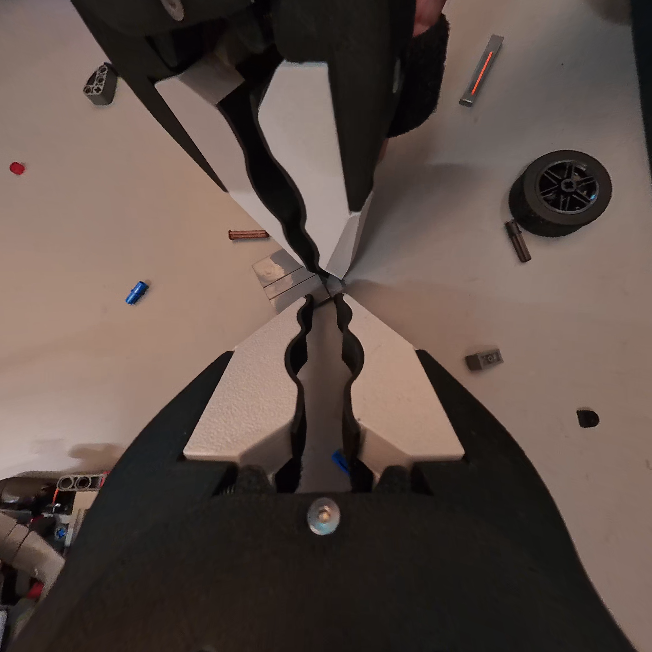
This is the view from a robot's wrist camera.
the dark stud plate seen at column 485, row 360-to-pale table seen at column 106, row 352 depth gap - 2.8 cm
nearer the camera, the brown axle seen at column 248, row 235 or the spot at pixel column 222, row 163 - the spot at pixel column 222, row 163
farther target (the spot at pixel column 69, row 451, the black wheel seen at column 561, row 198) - the spot at pixel column 69, row 451
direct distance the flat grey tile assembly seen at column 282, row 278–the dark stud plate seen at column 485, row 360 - 12.0 cm
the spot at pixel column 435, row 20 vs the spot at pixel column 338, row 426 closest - the spot at pixel column 435, row 20
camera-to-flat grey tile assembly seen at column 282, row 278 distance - 16.4 cm
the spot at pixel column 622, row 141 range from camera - 15.5 cm
